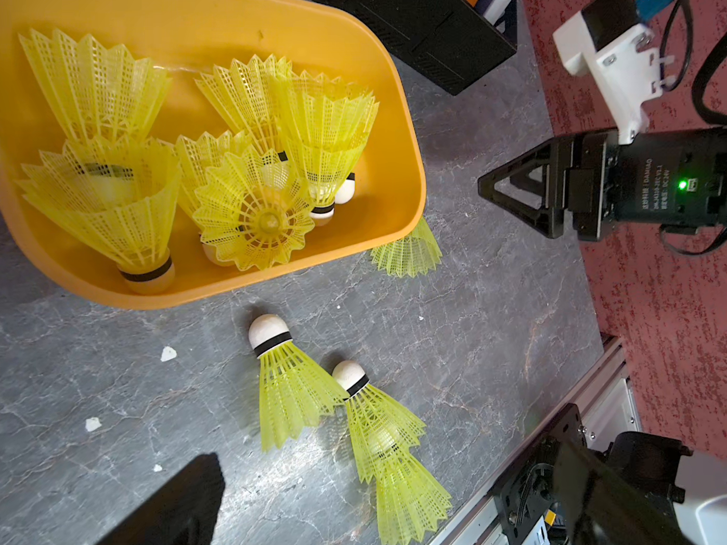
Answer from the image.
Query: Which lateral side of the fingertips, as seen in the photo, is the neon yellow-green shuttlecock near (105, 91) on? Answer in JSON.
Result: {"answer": "left"}
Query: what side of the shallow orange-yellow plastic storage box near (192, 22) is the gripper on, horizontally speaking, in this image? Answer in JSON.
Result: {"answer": "right"}
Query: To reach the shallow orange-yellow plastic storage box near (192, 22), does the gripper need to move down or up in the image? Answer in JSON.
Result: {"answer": "up"}
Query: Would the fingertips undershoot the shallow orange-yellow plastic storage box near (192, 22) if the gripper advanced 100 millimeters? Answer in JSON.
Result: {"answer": true}
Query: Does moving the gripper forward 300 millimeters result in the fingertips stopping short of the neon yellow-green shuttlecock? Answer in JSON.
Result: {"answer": false}
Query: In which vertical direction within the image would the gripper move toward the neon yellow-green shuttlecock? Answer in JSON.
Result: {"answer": "up"}
